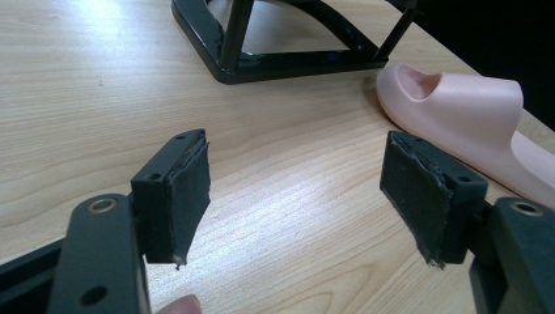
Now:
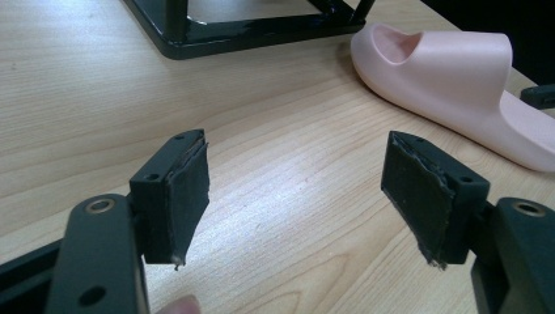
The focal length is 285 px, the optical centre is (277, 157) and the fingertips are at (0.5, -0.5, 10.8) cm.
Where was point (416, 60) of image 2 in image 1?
[436, 98]
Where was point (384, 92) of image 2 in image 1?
[404, 124]
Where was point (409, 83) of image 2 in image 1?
[428, 118]
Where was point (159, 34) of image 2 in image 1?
[213, 61]
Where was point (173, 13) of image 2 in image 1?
[230, 44]
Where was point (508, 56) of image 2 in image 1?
[519, 101]
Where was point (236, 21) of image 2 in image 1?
[278, 53]
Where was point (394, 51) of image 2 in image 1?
[415, 88]
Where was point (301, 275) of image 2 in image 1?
[333, 279]
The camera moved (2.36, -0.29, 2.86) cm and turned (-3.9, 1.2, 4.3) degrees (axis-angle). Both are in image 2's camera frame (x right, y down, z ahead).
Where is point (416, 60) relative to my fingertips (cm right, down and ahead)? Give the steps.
In image 1: (436, 98)
Lens distortion: small
Without the rotation = (436, 98) rotated by (3.9, -1.2, -4.3) degrees = (425, 67)
Shift in x = 425 - 416 = 9 px, too small to triangulate
Depth by eye ≈ 25.7 cm
Right of the camera ≈ 12.7 cm
Down from the camera ≈ -8.8 cm
Offset = (right, down, depth) - fingertips = (12.7, -8.8, 25.7) - (0.5, -0.5, 10.8) = (12.2, -8.3, 14.9) cm
If I closed now, would that point be between the fingertips? no
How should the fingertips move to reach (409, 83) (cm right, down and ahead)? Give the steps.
In image 1: (428, 118)
Lens distortion: small
Without the rotation = (428, 118) rotated by (3.9, -1.2, -4.3) degrees = (418, 87)
Shift in x = 418 - 409 = 9 px, too small to triangulate
Depth by eye ≈ 26.6 cm
Right of the camera = (x - centre x) × depth / focal length = (409 - 277) × 26.6 / 285 = 12.3 cm
Down from the camera = (y - centre y) × depth / focal length = (83 - 157) × 26.6 / 285 = -6.9 cm
Offset = (right, down, depth) - fingertips = (12.3, -6.9, 26.6) - (0.5, -0.5, 10.8) = (11.8, -6.4, 15.8) cm
If I closed now, would that point be between the fingertips? no
